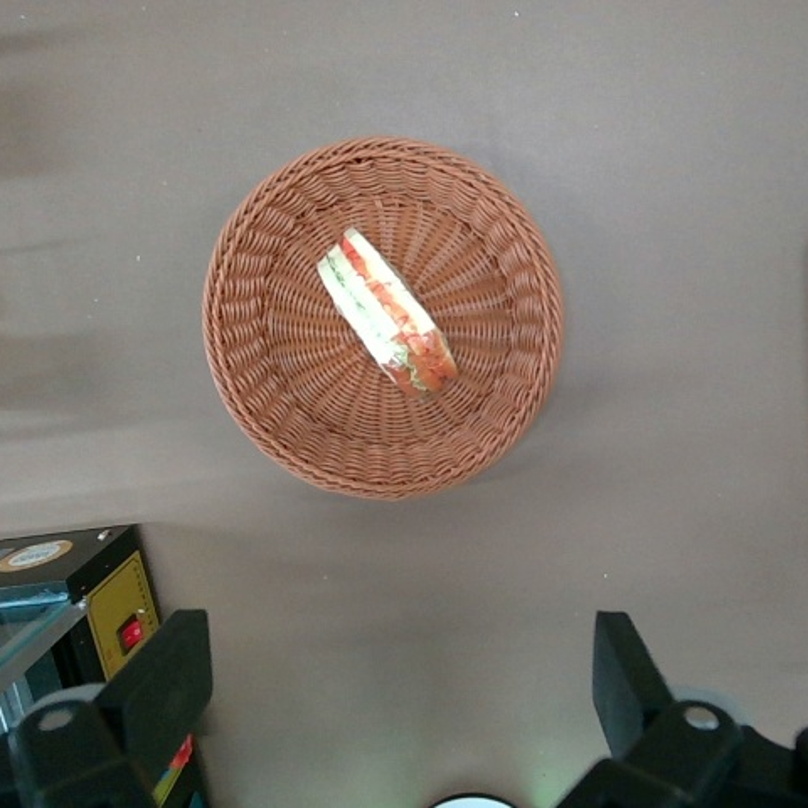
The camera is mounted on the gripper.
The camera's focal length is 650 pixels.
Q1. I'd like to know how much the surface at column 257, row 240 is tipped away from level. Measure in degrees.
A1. 63

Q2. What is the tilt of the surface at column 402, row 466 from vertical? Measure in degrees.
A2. 36

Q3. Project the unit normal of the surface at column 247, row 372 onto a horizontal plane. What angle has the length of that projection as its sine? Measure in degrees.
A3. 60

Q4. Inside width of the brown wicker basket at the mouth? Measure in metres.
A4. 0.27

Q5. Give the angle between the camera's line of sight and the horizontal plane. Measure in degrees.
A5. 76

